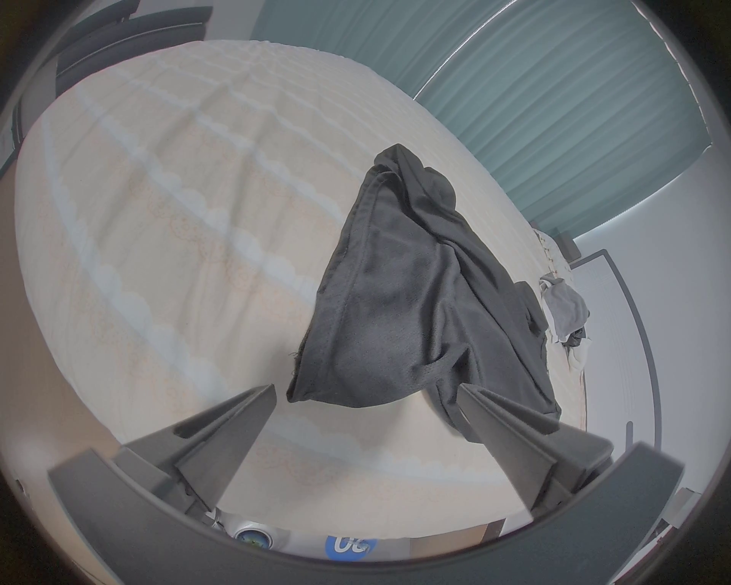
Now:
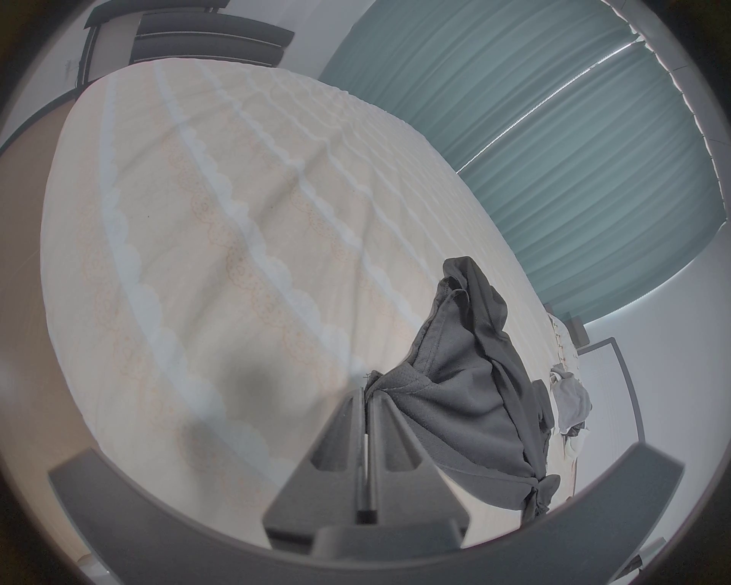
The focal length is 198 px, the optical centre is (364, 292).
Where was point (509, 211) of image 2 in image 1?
[476, 130]
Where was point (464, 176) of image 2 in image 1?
[423, 100]
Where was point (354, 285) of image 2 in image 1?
[243, 176]
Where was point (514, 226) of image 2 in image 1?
[485, 145]
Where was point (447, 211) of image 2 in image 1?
[385, 121]
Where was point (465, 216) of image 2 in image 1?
[413, 128]
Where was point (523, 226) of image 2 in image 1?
[494, 143]
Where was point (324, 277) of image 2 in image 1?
[212, 175]
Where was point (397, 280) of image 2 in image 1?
[299, 169]
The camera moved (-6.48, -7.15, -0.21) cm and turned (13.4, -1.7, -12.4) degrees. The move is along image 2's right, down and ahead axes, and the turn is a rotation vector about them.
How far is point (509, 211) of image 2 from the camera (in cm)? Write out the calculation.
Match in image 1: (476, 130)
Lens distortion: too large to triangulate
Depth: about 121.1 cm
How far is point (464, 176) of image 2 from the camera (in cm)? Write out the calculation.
Match in image 1: (423, 100)
Lens distortion: too large to triangulate
Depth: about 126.5 cm
